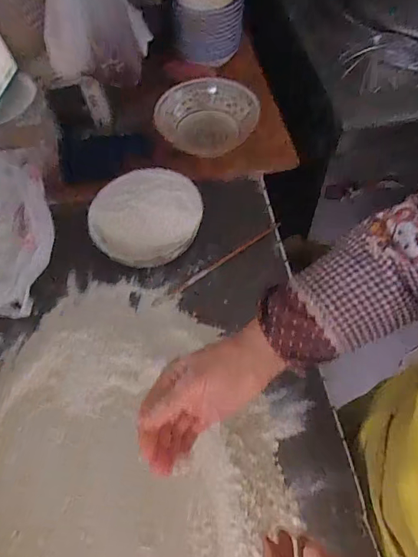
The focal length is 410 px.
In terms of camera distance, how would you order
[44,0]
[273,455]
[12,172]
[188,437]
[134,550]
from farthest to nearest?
1. [12,172]
2. [44,0]
3. [273,455]
4. [134,550]
5. [188,437]

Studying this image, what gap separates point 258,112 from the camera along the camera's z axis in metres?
0.811

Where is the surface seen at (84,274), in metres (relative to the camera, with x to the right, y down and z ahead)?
(-0.214, -0.007, 0.690)

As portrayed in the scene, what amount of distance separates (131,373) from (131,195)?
28.8cm

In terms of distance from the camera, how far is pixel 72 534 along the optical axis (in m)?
0.488

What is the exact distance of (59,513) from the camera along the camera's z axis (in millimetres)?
498

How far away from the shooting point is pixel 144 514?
50.0 cm

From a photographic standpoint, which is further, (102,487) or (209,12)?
(209,12)

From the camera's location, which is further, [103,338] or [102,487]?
[103,338]

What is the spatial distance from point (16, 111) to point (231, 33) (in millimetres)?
462

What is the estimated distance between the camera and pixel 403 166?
40.45 inches

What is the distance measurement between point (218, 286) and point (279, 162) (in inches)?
11.78

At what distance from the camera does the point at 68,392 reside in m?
0.562

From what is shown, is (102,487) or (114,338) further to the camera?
(114,338)

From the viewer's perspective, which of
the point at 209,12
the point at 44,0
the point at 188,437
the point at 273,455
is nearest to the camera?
the point at 188,437

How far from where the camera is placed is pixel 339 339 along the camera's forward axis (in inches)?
15.41

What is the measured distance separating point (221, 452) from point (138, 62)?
2.189ft

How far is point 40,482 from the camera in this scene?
1.692ft

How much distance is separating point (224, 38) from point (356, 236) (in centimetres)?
64.0

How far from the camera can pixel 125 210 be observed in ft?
2.192

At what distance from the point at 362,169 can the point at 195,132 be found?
459 mm

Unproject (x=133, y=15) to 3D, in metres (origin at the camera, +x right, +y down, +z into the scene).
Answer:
(-0.131, -0.454, 0.697)

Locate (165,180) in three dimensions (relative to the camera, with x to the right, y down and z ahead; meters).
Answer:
(-0.076, -0.168, 0.695)
